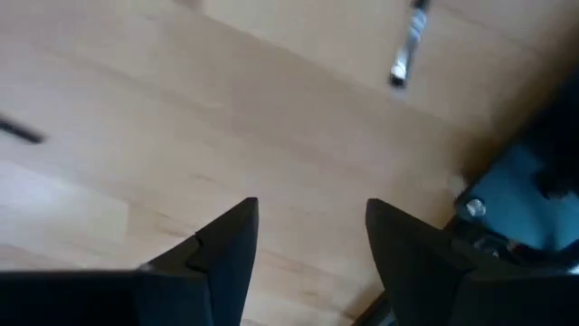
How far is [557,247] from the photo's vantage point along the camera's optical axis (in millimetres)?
158

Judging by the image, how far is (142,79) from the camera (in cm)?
16.5

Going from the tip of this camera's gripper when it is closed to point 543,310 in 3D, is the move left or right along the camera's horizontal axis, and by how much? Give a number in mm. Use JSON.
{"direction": "right", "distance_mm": 25}

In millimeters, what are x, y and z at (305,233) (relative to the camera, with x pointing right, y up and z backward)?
(13, -52, -213)

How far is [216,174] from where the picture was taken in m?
0.194

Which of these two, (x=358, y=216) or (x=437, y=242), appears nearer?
(x=437, y=242)

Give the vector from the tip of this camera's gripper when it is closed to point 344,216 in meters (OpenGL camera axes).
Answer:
(0.028, -0.020, -0.094)

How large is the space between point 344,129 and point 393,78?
0.038 m

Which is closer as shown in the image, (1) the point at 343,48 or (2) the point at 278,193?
(1) the point at 343,48

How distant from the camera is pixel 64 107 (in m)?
0.178

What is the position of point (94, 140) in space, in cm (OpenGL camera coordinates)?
(-12.5, 1.3, -18.8)

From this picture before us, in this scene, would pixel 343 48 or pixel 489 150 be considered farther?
pixel 489 150

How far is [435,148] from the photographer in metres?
0.172

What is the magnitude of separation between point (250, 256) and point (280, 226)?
12.3 cm

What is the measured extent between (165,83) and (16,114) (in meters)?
0.103

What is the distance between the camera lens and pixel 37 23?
15.4cm

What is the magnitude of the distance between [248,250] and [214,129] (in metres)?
0.106

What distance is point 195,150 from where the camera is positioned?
18.5 cm

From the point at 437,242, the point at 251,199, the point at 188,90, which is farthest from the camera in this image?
the point at 188,90

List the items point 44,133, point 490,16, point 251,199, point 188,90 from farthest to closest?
1. point 44,133
2. point 188,90
3. point 490,16
4. point 251,199

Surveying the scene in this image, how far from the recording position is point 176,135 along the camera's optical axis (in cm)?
18.1

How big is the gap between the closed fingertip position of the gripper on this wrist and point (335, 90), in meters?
0.078

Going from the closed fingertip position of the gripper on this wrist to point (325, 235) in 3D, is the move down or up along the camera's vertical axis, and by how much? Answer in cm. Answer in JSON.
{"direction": "down", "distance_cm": 3.6}

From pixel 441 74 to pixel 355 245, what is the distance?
0.421ft

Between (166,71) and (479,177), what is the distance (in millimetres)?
179

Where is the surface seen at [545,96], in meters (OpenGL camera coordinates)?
(0.134, 0.034, -0.152)

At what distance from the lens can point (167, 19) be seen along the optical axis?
5.83 inches
